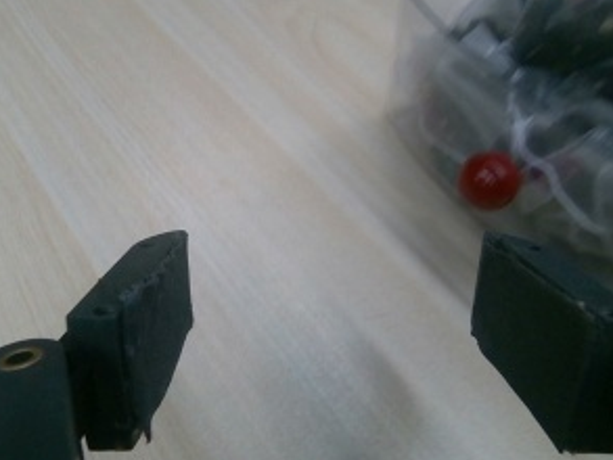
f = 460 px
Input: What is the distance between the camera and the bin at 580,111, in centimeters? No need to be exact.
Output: Somewhere near 14 cm.
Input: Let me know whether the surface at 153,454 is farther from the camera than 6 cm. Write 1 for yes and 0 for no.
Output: 1
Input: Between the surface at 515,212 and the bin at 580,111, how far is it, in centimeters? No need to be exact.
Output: approx 3 cm
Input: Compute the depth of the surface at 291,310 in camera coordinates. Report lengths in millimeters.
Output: Looks like 140 mm.
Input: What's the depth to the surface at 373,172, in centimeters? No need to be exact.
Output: It's roughly 17 cm from the lens.
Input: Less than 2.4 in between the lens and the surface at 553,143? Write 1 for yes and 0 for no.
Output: 0
